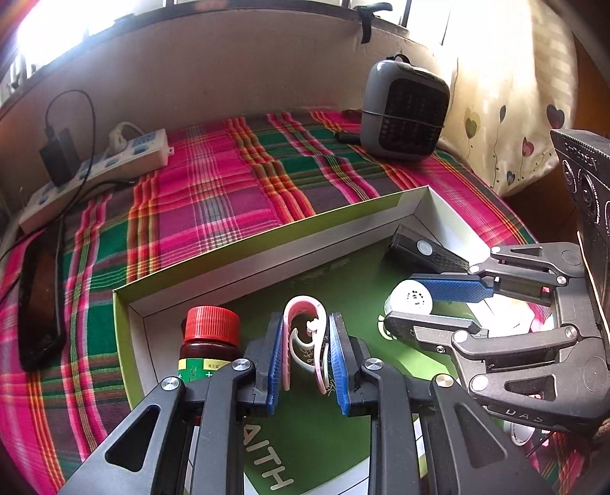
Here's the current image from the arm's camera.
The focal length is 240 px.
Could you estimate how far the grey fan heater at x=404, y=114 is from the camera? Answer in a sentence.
Relative to the camera, the grey fan heater at x=404, y=114 sits at a depth of 21.9 centimetres.
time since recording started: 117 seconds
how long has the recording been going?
it's been going for 117 seconds.
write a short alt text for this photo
a gripper holds a pink and white looped item over a shallow box on a plaid cloth.
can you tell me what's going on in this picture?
two gripper arms are working around an open box of small items on a colourful checked cloth, with a power strip, a phone and a small grey appliance behind or beside it.
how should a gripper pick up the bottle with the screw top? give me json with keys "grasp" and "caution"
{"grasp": "close the jaws around the sides of the body and lift straight up", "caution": "keep it upright and don't squeeze hard or twist the top"}
